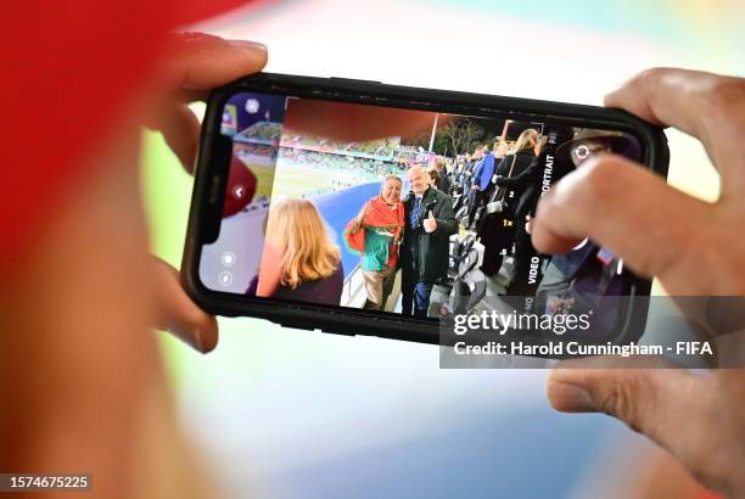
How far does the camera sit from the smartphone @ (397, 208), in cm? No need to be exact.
36
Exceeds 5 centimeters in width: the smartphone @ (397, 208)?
yes
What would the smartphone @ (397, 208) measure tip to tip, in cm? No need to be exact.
15
